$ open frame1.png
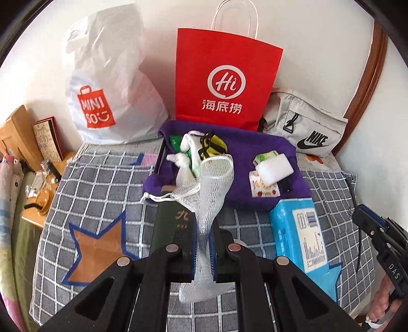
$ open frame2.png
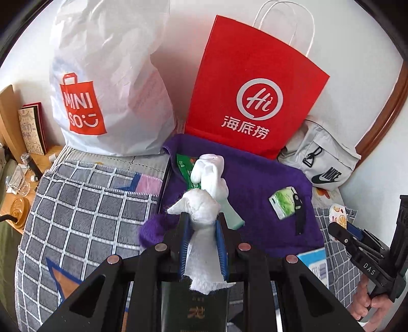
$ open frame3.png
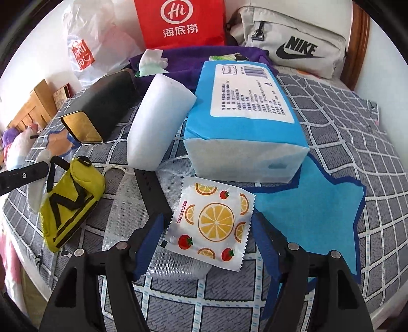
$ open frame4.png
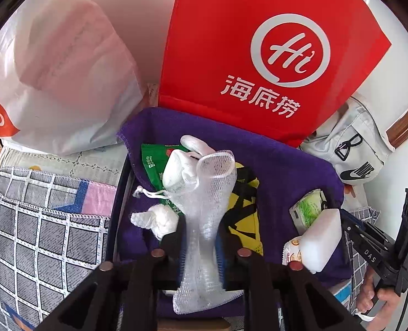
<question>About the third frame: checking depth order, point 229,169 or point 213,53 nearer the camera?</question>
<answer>Point 229,169.</answer>
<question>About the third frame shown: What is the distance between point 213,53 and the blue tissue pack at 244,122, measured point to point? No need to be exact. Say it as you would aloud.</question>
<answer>Thirty-five centimetres.</answer>
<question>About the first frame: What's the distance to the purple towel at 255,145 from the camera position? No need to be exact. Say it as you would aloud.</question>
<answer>Forty centimetres.</answer>
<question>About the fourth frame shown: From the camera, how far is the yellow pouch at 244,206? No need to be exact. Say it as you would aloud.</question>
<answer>Seventeen centimetres.</answer>
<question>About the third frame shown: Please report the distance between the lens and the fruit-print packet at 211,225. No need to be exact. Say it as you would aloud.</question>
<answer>Eleven centimetres.</answer>
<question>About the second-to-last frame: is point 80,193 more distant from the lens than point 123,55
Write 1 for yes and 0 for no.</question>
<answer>0</answer>
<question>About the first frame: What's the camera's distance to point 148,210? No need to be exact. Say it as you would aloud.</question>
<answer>Twenty-seven centimetres.</answer>
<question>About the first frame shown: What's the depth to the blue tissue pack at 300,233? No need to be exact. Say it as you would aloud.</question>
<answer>Twenty-one centimetres.</answer>
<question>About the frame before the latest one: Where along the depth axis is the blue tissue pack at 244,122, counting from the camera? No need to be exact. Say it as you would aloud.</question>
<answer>Ten centimetres.</answer>
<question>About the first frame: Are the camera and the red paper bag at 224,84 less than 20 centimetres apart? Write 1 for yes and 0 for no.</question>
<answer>0</answer>
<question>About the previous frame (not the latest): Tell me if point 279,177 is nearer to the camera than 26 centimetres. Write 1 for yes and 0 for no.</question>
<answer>1</answer>
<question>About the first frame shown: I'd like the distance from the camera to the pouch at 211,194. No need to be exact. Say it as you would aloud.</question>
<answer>Thirteen centimetres.</answer>
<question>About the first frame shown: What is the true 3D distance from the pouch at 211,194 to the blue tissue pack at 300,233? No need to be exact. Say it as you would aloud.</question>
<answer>Twenty centimetres.</answer>
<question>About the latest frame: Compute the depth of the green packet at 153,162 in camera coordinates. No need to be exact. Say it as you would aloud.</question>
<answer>Eighteen centimetres.</answer>
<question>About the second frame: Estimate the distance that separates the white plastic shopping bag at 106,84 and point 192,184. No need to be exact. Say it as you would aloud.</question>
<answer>Twenty centimetres.</answer>
